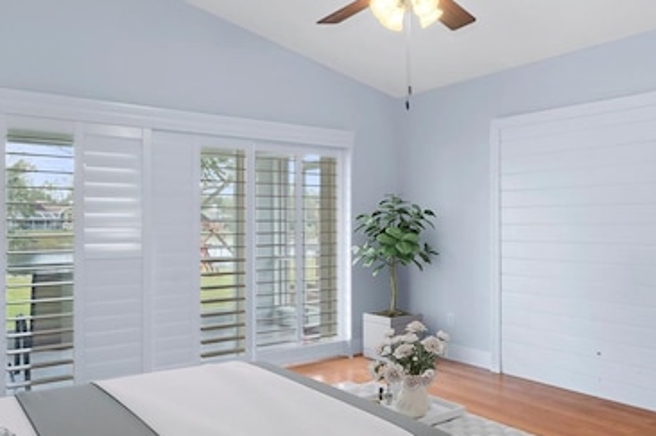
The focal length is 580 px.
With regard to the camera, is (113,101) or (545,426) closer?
(545,426)

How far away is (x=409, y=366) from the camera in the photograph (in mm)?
2813

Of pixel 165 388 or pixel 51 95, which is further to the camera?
pixel 51 95

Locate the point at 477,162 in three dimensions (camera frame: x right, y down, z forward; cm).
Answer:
(138, -51, 522)

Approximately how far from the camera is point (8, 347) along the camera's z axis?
13.6ft

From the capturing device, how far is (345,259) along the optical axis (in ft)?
18.8

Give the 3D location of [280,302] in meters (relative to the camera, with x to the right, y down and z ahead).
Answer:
(-0.41, 0.77, 5.33)

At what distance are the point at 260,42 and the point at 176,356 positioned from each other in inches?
108

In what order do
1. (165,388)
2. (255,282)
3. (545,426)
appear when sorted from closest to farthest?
(165,388)
(545,426)
(255,282)

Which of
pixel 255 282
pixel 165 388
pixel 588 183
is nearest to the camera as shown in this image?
pixel 165 388

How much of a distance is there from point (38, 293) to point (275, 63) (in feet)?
8.70

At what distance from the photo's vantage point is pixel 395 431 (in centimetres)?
209

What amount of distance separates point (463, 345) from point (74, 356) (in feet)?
10.7

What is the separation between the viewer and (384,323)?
17.7ft

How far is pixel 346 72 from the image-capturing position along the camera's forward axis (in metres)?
5.64

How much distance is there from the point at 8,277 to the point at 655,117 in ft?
14.9

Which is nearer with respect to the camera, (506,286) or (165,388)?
(165,388)

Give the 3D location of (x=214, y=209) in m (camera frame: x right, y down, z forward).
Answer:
(-0.93, -0.07, 4.99)

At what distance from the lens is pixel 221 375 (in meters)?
2.98

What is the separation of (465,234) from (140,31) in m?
3.21

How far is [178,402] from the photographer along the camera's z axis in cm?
255

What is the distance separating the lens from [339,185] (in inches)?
226

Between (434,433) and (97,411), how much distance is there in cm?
140
